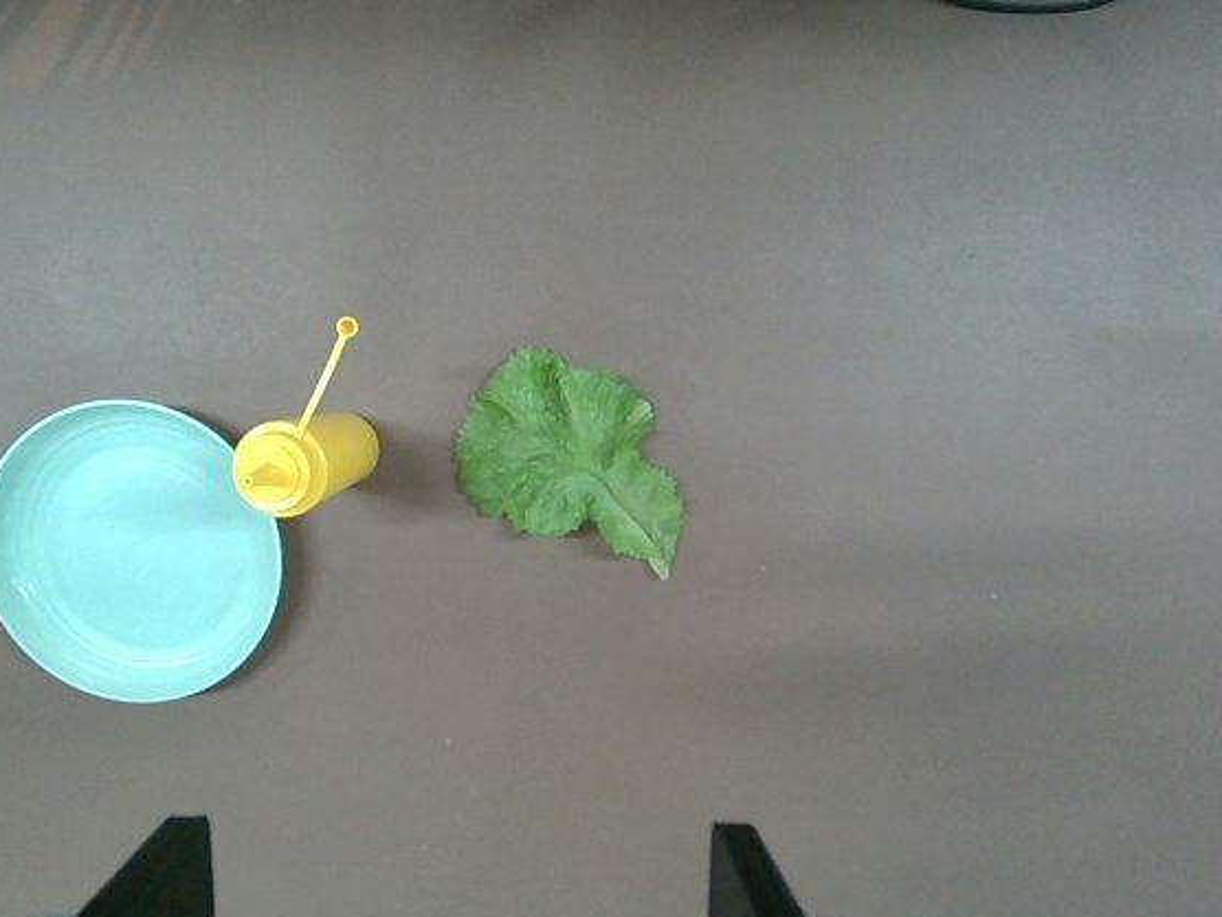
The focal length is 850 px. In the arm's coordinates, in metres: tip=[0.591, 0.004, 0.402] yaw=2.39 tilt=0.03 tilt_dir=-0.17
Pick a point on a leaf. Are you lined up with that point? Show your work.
Leaf: pixel (570, 458)
Going straight down, the gripper lands at: (519, 539)
Offset right in the picture ≈ 0.034 m
Offset up in the picture ≈ 0.053 m
Picture right, in the arm's axes = (cos(yaw), sin(yaw)) = (cos(2.39), sin(2.39)) = (-0.731, 0.683)
Picture up, in the arm's axes = (-sin(yaw), cos(yaw)) = (-0.683, -0.731)
Move = offset right × picture right + offset up × picture up = 0.034 × (-0.731, 0.683) + 0.053 × (-0.683, -0.731) = (-0.061, -0.016) m
Goal = tip + move = (0.591, 0.004) + (-0.061, -0.016) = (0.530, -0.012) m
Length of the move = √((-0.061)² + (-0.016)²) = 0.063 m
Lined up (within 0.02 m)? 0.063 ≥ 0.02, so no
